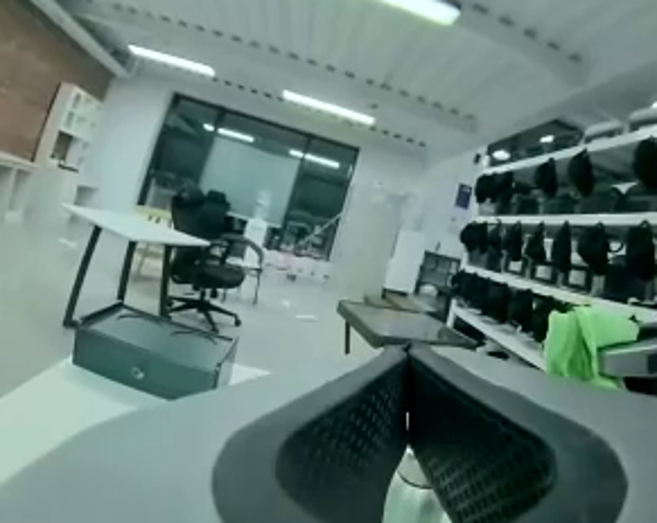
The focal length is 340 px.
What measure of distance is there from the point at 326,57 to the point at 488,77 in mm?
1865

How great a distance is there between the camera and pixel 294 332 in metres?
3.336

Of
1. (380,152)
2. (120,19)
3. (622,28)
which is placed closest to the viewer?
(622,28)

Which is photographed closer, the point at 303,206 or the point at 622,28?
the point at 622,28

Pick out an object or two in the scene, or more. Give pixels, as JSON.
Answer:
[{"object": "container", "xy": [407, 510]}]

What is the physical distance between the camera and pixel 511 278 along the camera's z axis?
6.972 feet

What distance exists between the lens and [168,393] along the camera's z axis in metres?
0.536

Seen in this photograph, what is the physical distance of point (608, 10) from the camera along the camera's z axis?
1.362 meters

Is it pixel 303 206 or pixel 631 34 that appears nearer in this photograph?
pixel 631 34

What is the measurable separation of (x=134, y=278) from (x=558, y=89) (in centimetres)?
453.1

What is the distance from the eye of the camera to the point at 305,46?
3.327m

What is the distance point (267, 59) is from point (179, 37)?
1169 mm

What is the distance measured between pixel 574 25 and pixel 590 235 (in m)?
1.686

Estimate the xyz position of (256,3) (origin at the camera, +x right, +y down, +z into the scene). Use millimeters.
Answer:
(-804, -2403, 2694)

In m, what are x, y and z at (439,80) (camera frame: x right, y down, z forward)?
(1.176, -1.972, 3.225)

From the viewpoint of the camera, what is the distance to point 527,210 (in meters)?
2.254

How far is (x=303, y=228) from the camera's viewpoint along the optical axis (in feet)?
16.688

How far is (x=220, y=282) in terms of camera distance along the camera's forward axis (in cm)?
284.2
